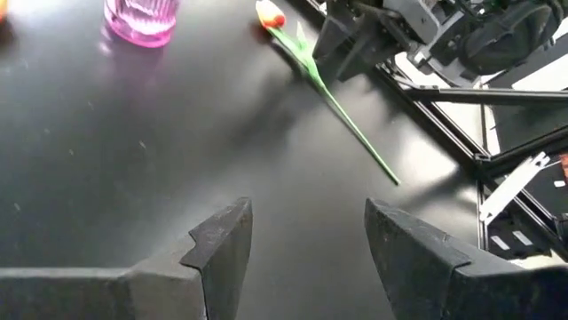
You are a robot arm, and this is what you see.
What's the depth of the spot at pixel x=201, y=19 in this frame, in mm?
approximately 352 mm
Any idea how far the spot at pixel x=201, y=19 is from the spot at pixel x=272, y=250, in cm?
approximately 28.7 cm
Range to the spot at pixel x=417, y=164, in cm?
approximately 46.0 cm
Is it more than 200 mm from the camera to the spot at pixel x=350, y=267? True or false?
true
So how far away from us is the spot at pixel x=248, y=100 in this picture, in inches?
approximately 13.0 in
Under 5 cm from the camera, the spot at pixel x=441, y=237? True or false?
false
